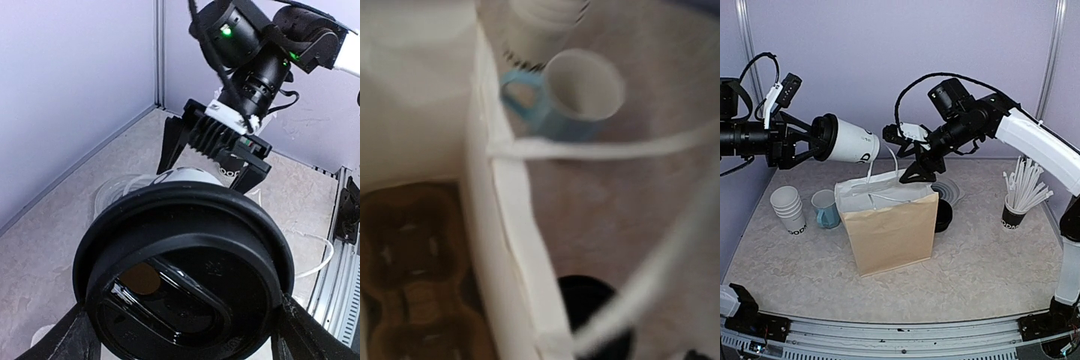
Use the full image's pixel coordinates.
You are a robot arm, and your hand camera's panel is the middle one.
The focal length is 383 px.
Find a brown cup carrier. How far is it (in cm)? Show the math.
Location: (416, 281)
Opposite edges: (360, 287), (471, 268)
Size in the image = √((471 - 360)² + (287 - 268)²) = 113 px
Real size ≈ 9.9 cm
Distance from the camera = focal length · real size / size in the image = 383 · 9.9 / 113 = 33.6 cm
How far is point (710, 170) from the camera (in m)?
0.508
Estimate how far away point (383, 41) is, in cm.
17.6
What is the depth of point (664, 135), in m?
0.508
